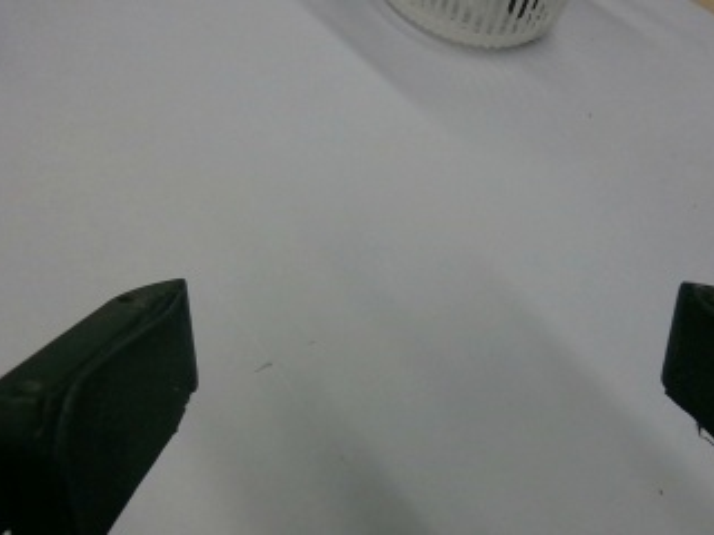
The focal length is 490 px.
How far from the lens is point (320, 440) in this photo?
0.17 m

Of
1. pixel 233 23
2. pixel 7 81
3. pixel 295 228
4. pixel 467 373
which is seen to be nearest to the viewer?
pixel 467 373

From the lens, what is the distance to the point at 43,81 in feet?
0.81

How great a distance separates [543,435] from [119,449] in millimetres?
147

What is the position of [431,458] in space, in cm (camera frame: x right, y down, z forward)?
(2.6, 6.5, 16.3)

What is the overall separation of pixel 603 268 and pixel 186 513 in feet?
0.61

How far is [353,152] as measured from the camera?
23.3 centimetres

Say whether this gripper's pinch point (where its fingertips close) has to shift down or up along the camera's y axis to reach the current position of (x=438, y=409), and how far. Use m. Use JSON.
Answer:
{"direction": "down", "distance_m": 0.044}

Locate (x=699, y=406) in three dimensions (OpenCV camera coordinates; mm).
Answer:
(61, 25, 82)

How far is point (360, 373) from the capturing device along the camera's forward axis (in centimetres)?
17.7

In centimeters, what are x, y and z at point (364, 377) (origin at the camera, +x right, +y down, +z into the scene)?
(0.3, 4.0, 17.6)

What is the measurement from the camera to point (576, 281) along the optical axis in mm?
201

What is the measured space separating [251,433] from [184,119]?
0.15 m

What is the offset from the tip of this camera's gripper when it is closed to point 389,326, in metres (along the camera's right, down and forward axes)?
(-0.003, 0.016, 0.075)

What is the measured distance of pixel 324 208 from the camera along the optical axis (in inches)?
8.45

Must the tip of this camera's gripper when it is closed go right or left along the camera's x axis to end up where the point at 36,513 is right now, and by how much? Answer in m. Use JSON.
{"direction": "left", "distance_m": 0.050}

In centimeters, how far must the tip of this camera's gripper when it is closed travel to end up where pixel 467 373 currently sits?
7.9

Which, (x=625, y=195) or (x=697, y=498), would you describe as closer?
(x=697, y=498)

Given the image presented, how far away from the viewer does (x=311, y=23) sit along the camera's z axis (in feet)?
0.93

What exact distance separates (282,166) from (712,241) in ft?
0.67

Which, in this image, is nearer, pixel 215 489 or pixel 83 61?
pixel 215 489

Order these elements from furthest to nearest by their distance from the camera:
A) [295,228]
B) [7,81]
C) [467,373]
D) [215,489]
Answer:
[7,81] → [295,228] → [467,373] → [215,489]

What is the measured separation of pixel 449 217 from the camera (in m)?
0.22

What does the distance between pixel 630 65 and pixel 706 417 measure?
0.27m

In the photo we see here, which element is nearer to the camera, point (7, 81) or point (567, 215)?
point (567, 215)

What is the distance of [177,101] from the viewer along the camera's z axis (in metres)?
0.24
